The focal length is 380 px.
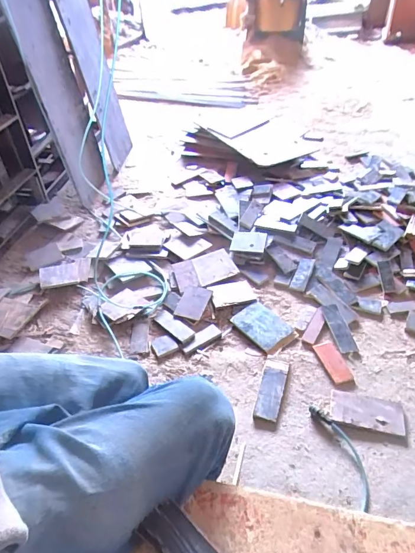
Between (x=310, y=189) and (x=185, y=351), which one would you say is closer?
(x=185, y=351)

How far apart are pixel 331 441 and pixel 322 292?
1.926 ft

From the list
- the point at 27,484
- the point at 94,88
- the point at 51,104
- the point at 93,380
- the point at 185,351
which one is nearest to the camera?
the point at 27,484

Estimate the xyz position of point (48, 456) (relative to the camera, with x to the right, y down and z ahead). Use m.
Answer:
(-0.160, 0.181, 0.384)

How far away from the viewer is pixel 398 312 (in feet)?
4.747

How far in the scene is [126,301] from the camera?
1.563m

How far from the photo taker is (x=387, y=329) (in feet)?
4.576

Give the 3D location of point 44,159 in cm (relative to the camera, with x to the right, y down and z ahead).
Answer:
(-92.7, -66.8, 217.8)

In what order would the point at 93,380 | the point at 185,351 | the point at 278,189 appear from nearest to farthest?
the point at 93,380
the point at 185,351
the point at 278,189

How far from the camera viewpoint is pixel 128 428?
426 mm

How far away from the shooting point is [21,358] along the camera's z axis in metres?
0.540

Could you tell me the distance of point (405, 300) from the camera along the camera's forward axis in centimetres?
148.5

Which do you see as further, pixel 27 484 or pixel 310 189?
pixel 310 189

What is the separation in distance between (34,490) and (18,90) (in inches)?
68.02

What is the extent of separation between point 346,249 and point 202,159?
3.389 ft

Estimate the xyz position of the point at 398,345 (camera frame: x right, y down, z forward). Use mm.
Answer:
(667, 242, 1335)

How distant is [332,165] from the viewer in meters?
2.229

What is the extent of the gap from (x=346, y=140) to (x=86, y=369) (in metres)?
2.353

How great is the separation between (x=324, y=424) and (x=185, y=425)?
842 millimetres

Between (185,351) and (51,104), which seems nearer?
(185,351)

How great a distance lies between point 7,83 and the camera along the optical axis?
5.175 feet

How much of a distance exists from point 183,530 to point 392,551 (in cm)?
21.3

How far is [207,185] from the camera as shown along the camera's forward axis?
2.106 m
